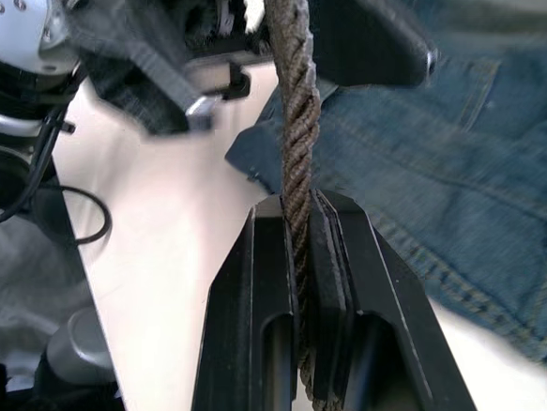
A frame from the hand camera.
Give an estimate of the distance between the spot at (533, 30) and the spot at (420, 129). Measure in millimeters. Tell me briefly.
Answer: Somewhere around 112 millimeters.
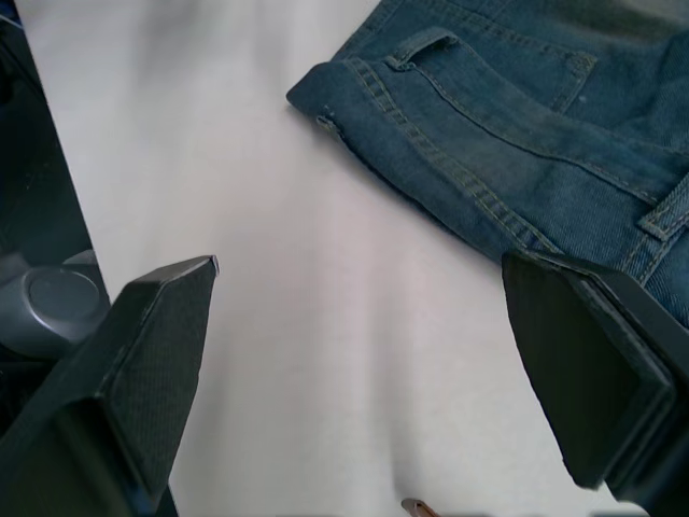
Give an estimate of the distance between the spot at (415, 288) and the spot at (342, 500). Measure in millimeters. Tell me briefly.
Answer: Somewhere around 106 millimeters.
